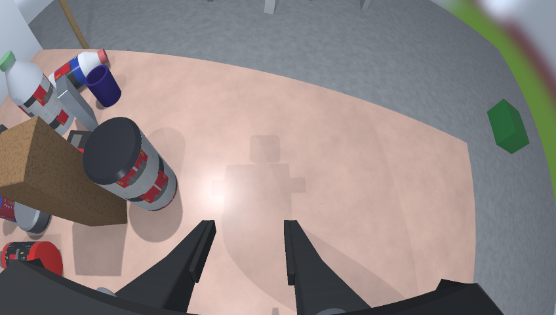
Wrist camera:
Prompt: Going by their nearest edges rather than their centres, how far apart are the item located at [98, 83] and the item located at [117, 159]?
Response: 6 in

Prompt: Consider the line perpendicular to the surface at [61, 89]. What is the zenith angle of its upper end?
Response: 1°

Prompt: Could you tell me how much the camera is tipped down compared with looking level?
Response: 65°

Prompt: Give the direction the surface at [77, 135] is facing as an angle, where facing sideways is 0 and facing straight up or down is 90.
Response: 90°

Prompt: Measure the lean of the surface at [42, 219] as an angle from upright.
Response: 0°

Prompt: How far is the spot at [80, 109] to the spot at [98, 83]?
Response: 2 in

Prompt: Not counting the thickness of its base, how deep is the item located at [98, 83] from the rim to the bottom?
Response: 2 in

